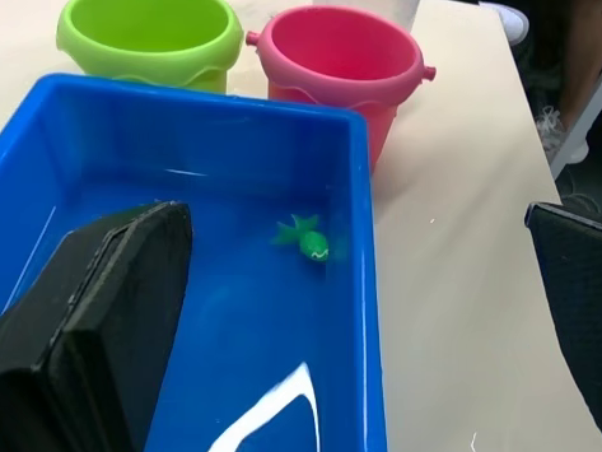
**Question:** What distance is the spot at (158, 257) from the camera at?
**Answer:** 79mm

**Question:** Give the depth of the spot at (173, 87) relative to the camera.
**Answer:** 309mm

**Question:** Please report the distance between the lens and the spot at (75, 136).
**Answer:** 306mm

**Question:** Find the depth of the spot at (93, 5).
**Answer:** 349mm

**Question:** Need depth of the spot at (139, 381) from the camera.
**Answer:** 70mm

